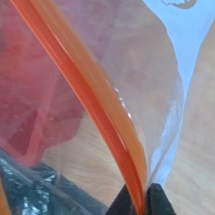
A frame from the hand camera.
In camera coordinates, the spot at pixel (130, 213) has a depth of 10.7 cm.
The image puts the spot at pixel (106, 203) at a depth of 47.3 cm.
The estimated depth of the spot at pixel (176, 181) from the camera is 40.2 cm.
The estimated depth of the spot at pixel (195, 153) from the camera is 38.3 cm.
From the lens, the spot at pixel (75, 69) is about 7.7 cm away.
